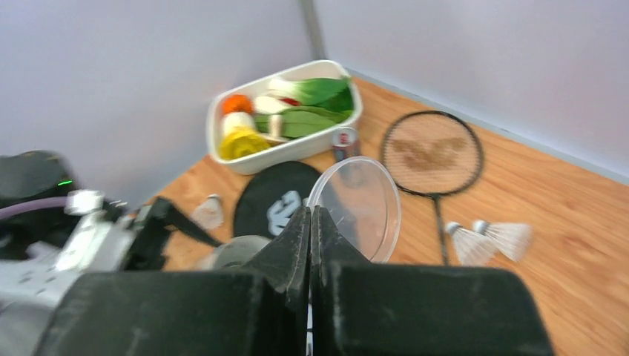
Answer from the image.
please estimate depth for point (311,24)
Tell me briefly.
Seen from the camera, point (311,24) lies at a depth of 35.9 inches.

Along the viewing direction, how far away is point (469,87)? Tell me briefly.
The estimated depth of point (469,87) from the camera is 26.4 inches.

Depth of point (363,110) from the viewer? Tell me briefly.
The estimated depth of point (363,110) from the camera is 31.5 inches.

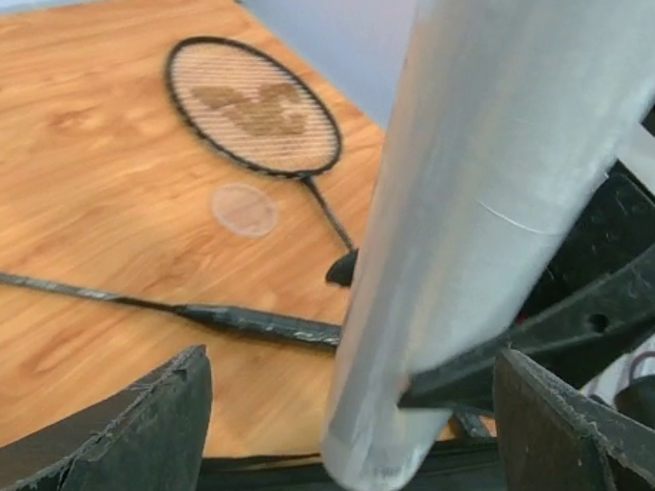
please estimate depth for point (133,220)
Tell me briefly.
Seen from the camera, point (133,220) lies at a depth of 22.0 inches.

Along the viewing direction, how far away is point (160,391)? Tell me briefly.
The estimated depth of point (160,391) from the camera is 4.3 inches.

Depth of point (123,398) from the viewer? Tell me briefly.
The estimated depth of point (123,398) from the camera is 4.2 inches.

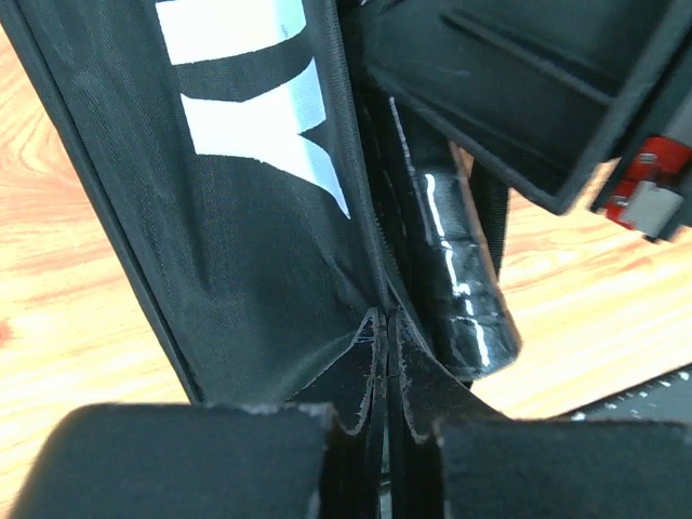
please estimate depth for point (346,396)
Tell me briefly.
Seen from the camera, point (346,396) lies at a depth of 3.2 inches.

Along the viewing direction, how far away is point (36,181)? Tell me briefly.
The estimated depth of point (36,181) from the camera is 6.5 inches.

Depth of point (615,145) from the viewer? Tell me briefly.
The estimated depth of point (615,145) from the camera is 3.4 inches.

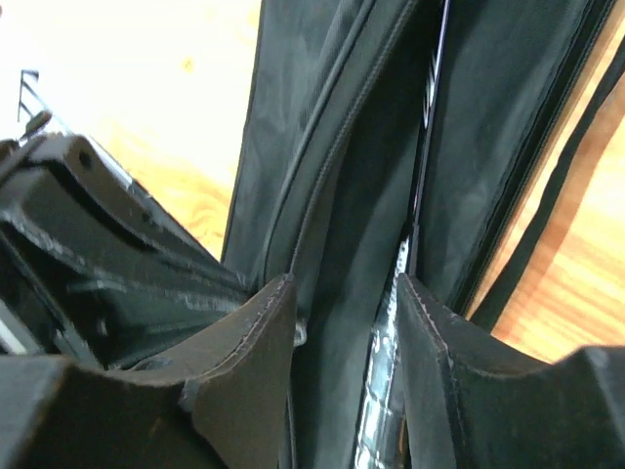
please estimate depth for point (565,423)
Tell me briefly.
Seen from the camera, point (565,423) lies at a depth of 1.4 inches.

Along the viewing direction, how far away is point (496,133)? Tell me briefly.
The estimated depth of point (496,133) from the camera is 6.5 inches.

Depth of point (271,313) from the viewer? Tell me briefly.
The estimated depth of point (271,313) from the camera is 4.1 inches.

